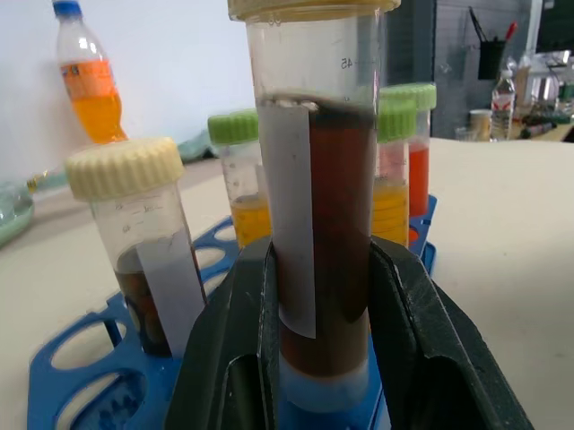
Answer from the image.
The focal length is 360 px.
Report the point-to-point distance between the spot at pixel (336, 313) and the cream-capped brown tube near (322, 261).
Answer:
0.6 inches
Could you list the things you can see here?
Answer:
I can see black gripper fingers, capped tubes of brown, orange and red liquid, a blue rack, a bottle of orange drink, a clear bottle and a pale table.
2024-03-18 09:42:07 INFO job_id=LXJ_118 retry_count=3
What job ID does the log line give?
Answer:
The job ID in the log line is LXJ_118.
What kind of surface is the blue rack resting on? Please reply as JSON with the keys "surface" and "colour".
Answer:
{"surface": "table", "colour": "pale cream"}
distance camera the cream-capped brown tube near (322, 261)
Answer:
3.2 inches
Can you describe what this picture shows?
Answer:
A black gripper is holding a clear tube of dark brown liquid above a blue rack that holds other capped tubes, on a pale table.
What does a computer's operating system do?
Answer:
An operating system manages a computer's hardware and lets other programs run on it.
